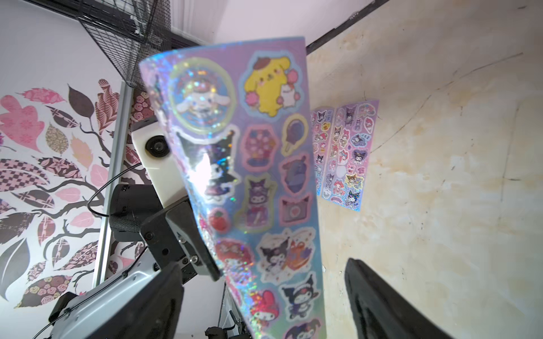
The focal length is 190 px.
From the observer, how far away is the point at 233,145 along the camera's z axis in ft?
0.255

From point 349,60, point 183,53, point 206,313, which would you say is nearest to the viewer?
point 183,53

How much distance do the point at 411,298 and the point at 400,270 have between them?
27 mm

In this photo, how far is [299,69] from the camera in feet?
0.245

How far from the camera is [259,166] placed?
83mm

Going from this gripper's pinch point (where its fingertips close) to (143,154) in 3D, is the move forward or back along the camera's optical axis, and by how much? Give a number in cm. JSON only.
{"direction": "forward", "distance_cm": 6.5}

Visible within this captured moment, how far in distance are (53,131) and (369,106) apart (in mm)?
825

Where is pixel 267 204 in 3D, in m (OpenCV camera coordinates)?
(0.001, 0.018, 0.089)

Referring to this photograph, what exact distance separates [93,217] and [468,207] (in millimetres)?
872

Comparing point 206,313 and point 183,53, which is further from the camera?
point 206,313

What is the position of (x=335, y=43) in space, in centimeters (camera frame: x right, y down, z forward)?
(15.4, -24.2, 41.0)

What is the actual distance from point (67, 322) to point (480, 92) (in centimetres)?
59.1

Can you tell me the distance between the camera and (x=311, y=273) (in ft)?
0.354

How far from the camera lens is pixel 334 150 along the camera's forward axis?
368mm

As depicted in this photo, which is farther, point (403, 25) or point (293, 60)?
point (403, 25)

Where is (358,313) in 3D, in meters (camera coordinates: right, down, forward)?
(0.043, 0.065, 0.088)

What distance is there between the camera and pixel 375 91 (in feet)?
1.011

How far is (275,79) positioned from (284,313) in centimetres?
11.9

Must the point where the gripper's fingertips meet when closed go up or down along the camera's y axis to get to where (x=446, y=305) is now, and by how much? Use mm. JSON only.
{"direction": "down", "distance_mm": 88}

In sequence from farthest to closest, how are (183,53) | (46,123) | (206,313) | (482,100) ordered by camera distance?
(206,313), (46,123), (482,100), (183,53)

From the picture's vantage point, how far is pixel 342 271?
1.033 feet

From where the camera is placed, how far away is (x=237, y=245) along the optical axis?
3.66 inches

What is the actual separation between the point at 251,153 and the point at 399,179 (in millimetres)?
258

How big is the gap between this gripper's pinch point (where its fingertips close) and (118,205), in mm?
224

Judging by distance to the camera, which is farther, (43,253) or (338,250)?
(43,253)

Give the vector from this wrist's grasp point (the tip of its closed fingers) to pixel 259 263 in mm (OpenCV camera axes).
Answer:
(-4, -2, 3)

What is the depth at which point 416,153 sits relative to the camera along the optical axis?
24.3 cm
